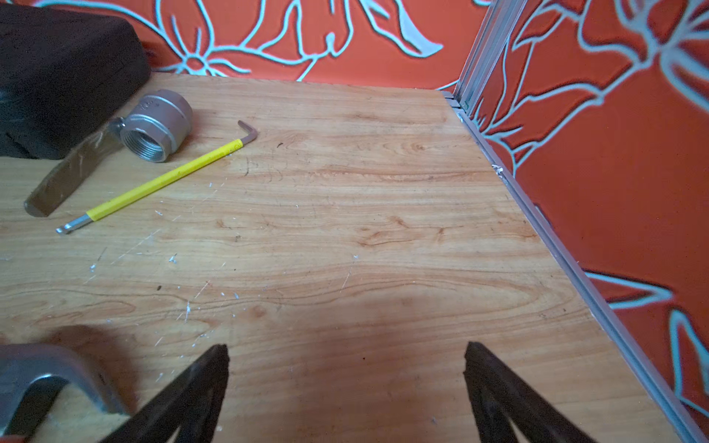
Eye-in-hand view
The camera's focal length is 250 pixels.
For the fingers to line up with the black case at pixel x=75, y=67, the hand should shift two hundred sixty-six millimetres to the left.
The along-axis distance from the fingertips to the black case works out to two hundred nine millimetres.
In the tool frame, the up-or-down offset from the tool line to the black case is one hundred one millimetres up.
